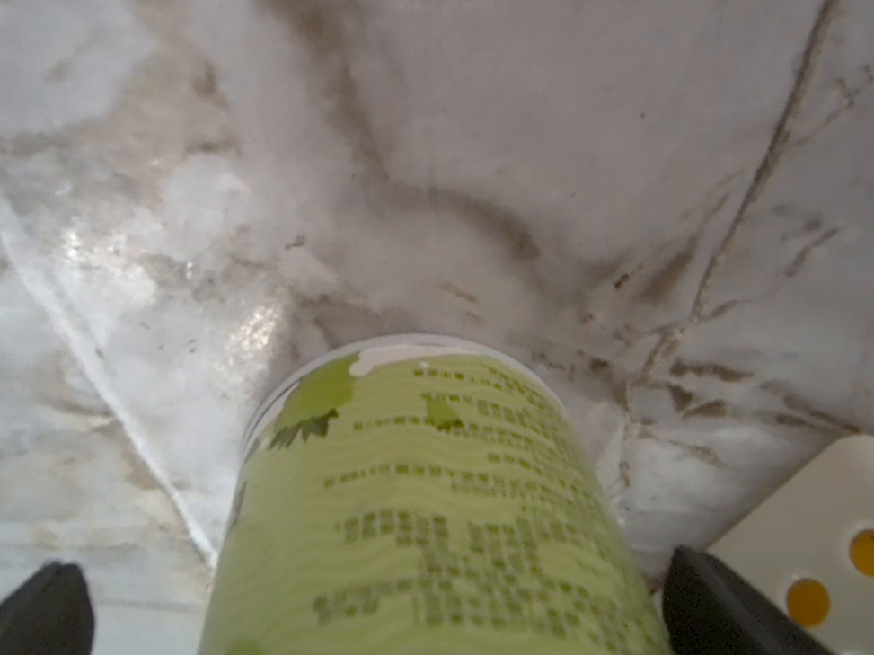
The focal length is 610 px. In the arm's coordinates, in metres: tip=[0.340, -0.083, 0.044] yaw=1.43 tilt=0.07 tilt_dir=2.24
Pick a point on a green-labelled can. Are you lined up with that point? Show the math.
Green-labelled can: pixel (421, 553)
Where the gripper would land: (370, 437)
Gap right in the image ≈ 0.004 m
Gap up in the image ≈ 0.027 m (as if seen from straight overhead; perspective puts the point's pixel below the landing spot)
Image right, in the arm's axes = (cos(yaw), sin(yaw)) = (cos(1.43), sin(1.43)) = (0.140, 0.990)
Image up, in the arm's axes = (-sin(yaw), cos(yaw)) = (-0.990, 0.140)
Move = gap right · image right + gap up · image up = 0.004 · (0.140, 0.990) + 0.027 · (-0.990, 0.140) = (-0.026, 0.008) m
New position = tip + move = (0.340, -0.083) + (-0.026, 0.008) = (0.314, -0.075) m
Length of the move = √((-0.026)² + 0.008²) = 0.027 m
Lined up (within 0.02 m)? 0.027 ≥ 0.02, so no
